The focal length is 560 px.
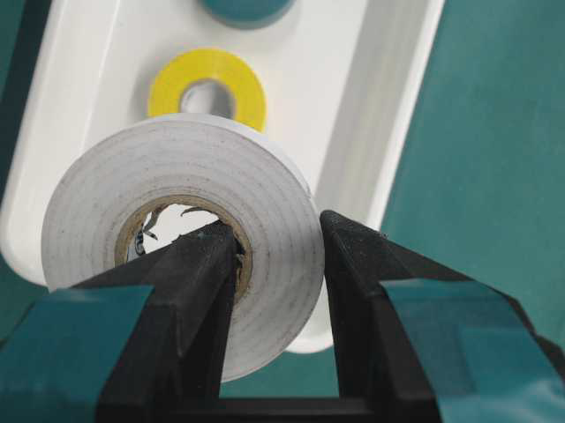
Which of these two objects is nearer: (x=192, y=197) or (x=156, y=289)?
(x=156, y=289)

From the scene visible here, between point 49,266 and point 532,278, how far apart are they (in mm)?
339

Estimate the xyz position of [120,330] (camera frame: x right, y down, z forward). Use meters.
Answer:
(-0.024, 0.019, 0.088)

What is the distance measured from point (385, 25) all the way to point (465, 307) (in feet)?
1.034

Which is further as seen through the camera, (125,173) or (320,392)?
(320,392)

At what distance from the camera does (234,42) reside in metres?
0.374

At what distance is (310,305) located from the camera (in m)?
0.148

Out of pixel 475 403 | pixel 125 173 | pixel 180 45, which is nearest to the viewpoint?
pixel 475 403

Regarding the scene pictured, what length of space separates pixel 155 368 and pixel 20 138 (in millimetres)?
318

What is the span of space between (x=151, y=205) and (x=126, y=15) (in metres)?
0.275

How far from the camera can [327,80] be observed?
1.233ft

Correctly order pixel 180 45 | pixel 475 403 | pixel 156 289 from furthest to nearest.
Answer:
1. pixel 180 45
2. pixel 156 289
3. pixel 475 403

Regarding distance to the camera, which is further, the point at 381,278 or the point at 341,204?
the point at 341,204

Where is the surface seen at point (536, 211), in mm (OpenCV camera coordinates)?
(179, 3, 382)

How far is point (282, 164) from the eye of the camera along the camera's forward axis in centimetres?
13.7

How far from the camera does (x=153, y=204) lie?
140mm

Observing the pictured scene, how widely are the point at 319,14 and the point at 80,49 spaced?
0.517 feet

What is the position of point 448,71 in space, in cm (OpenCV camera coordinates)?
(11.7, -9.1, 37.7)

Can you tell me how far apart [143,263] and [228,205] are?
0.033m

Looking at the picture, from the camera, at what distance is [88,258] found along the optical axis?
0.467 feet

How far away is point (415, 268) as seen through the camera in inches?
4.32

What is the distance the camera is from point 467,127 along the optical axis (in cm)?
37.9

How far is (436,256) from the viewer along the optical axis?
0.384 m
